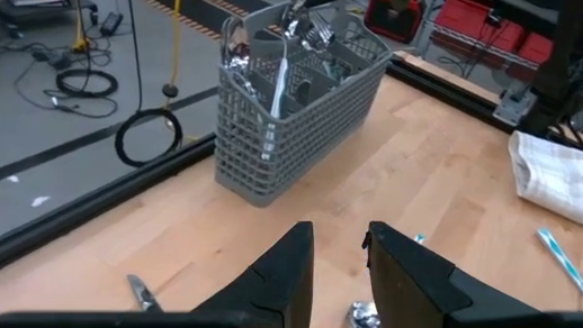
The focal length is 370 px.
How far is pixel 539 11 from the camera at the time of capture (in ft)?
3.559

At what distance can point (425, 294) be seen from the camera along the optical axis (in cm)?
6.4

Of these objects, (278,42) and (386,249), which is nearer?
(386,249)

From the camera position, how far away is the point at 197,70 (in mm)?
2346

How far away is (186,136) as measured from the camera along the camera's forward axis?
5.994ft

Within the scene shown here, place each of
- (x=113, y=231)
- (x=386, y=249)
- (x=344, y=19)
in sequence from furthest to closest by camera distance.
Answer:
(x=344, y=19), (x=113, y=231), (x=386, y=249)

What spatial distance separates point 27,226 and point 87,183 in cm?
128.5

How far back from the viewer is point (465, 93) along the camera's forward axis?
810 millimetres

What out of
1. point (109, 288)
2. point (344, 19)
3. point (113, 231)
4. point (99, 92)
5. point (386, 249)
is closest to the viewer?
point (386, 249)

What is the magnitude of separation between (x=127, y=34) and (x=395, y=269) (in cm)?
288.2

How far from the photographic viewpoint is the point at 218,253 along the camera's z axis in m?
0.392

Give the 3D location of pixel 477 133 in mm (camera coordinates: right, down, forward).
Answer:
(370, -61, 705)

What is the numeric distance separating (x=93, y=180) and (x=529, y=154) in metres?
1.532

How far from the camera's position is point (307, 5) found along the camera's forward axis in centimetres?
42.6

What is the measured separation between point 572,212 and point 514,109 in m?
0.301

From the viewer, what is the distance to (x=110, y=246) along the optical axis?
0.376 meters

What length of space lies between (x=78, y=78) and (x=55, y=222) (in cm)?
201.0

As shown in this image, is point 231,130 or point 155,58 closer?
point 231,130

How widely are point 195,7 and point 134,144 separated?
191.6 cm

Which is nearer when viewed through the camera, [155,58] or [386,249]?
[386,249]

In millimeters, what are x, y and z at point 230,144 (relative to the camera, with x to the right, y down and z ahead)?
(-71, -23, 436)

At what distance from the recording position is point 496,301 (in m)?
0.058

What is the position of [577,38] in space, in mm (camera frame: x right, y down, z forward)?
(472, -207, 577)
